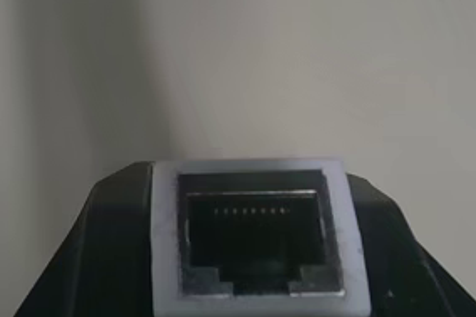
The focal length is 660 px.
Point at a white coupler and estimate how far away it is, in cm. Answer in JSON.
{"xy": [260, 255], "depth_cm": 6.8}
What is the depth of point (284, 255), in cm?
7.0
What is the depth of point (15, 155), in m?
0.108
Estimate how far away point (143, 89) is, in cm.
11.5
